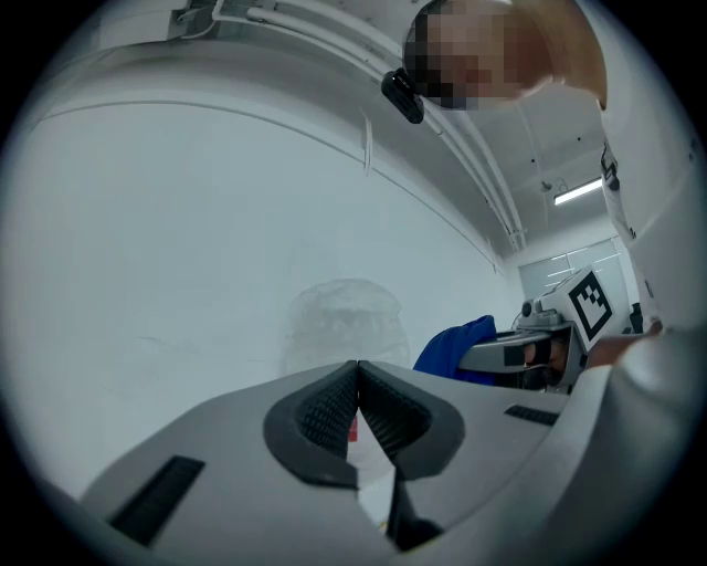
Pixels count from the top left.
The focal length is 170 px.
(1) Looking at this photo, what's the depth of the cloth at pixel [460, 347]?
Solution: Approximately 11.6 cm.
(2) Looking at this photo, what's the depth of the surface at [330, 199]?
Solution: Approximately 60.3 cm.
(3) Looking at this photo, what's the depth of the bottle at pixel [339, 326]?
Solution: Approximately 23.6 cm.
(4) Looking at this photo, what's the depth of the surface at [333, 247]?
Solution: Approximately 55.6 cm.
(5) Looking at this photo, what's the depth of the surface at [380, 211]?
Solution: Approximately 74.9 cm.
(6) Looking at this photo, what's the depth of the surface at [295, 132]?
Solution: Approximately 59.0 cm.
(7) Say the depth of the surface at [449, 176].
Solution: Estimated at 162.9 cm.
